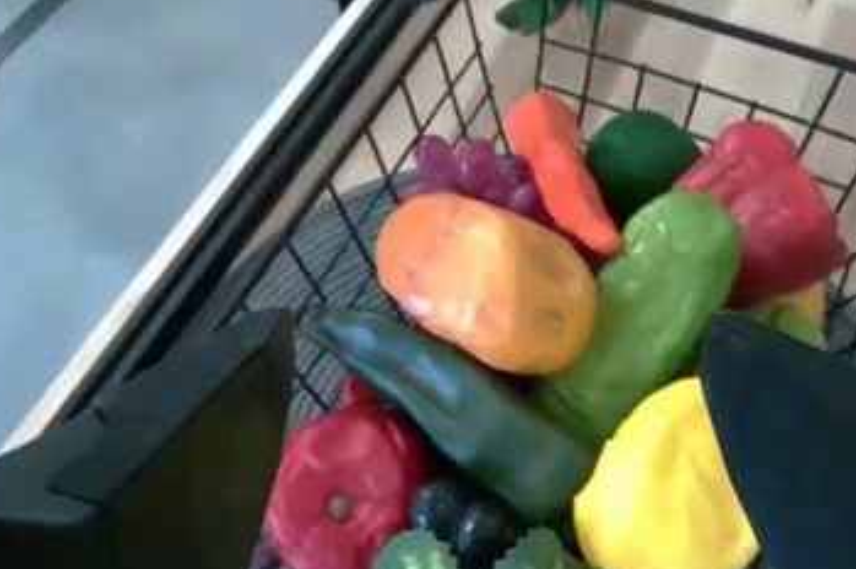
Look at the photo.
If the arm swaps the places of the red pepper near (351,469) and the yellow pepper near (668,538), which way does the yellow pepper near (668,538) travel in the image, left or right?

left

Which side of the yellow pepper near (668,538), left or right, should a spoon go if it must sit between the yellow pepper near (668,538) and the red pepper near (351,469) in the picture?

left

